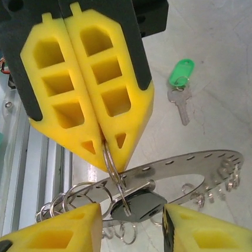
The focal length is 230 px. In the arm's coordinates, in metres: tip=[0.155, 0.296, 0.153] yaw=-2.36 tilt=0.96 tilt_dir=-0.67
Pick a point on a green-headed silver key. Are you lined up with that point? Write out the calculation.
Green-headed silver key: pixel (180, 75)
Spot straight below the gripper: (140, 223)
Gap right in the image ≈ 0.042 m
Gap up in the image ≈ 0.183 m
Image right, in the arm's axes = (cos(yaw), sin(yaw)) = (cos(-2.36), sin(-2.36)) = (-0.710, -0.704)
Image up, in the arm's axes = (-sin(yaw), cos(yaw)) = (0.704, -0.710)
Move = gap right × image right + gap up × image up = 0.042 × (-0.710, -0.704) + 0.183 × (0.704, -0.710) = (0.099, -0.159) m
Target = tip + move = (0.155, 0.296) + (0.099, -0.159) = (0.254, 0.137) m
Length of the move = √(0.099² + (-0.159)²) = 0.187 m
Lined up (within 0.02 m)? 0.187 ≥ 0.02, so no
